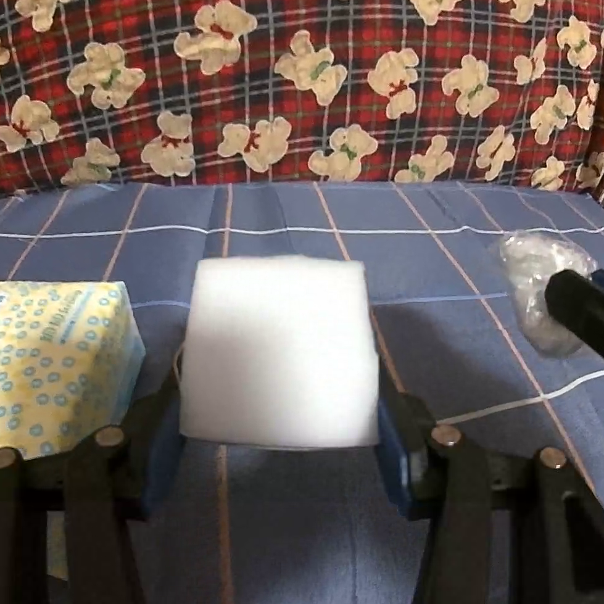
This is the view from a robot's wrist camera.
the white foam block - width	55 millimeters
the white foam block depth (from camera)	101 millimeters
